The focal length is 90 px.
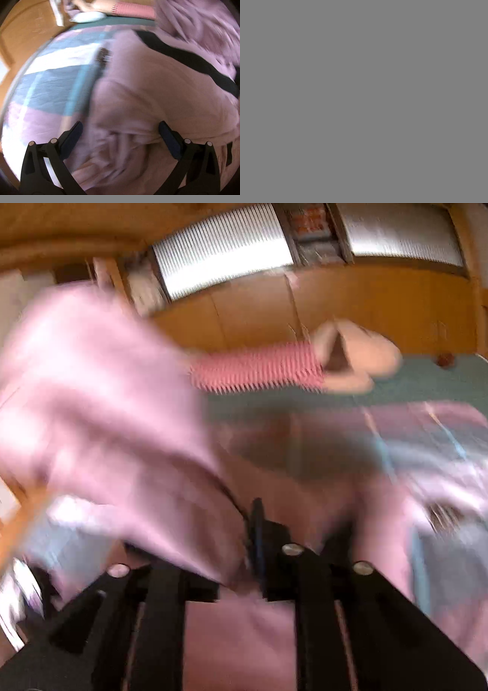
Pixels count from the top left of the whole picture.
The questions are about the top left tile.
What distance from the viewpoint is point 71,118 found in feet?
0.492

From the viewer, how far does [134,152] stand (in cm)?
9.6

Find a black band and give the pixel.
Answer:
(187,60)

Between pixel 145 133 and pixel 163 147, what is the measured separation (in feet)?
0.121

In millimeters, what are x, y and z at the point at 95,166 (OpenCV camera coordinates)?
(-29, 82, 81)

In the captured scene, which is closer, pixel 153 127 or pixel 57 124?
pixel 153 127

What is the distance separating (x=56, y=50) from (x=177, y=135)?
20.58 inches

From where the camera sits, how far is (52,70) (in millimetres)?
252

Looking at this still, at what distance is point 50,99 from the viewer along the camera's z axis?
19.0 cm

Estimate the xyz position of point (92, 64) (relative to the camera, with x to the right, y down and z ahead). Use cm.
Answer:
(-7.1, -8.0, 22.0)

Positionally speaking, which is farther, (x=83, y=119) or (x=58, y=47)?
(x=58, y=47)

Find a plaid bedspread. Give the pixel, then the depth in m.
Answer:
[49,84], 0.217 m

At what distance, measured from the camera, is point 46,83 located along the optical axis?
0.721ft

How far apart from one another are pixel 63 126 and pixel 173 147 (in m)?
0.187

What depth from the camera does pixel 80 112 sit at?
6.05 inches

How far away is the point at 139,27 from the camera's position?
41.9cm

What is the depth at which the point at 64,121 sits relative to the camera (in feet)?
0.527

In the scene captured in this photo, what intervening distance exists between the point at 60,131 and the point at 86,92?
99 millimetres

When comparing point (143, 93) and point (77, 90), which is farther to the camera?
point (77, 90)
